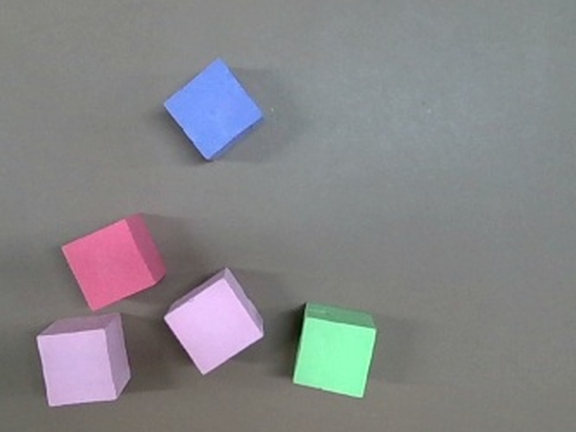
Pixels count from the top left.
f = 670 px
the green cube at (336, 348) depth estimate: 0.56 m
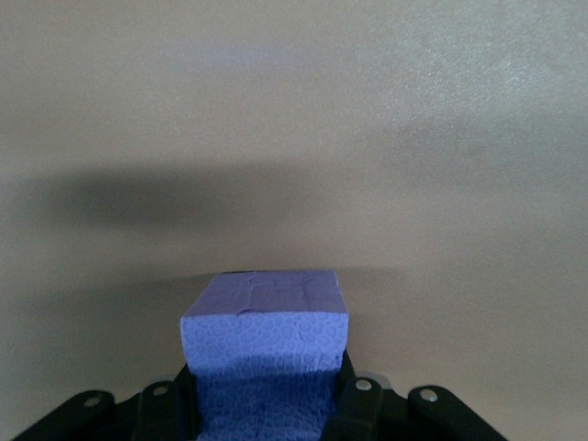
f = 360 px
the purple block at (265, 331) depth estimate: 0.12 m
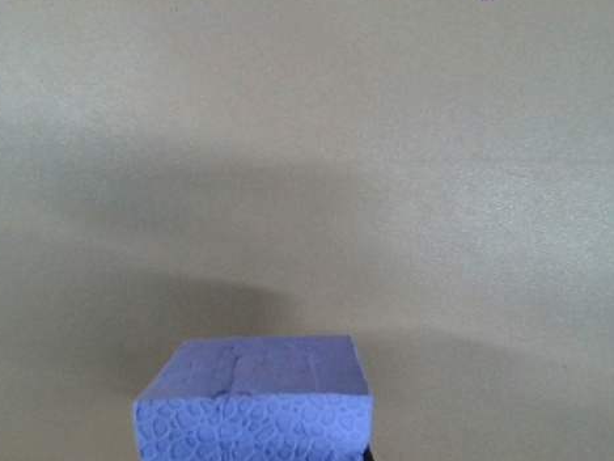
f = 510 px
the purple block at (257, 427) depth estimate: 0.11 m
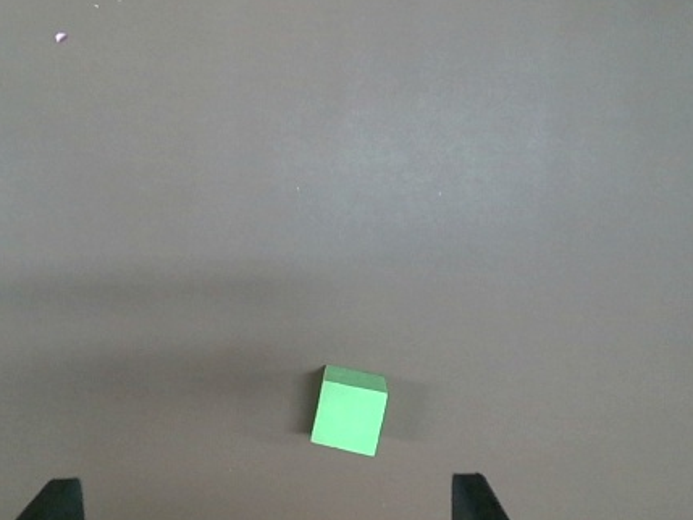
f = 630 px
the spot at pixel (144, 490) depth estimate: 0.62 m
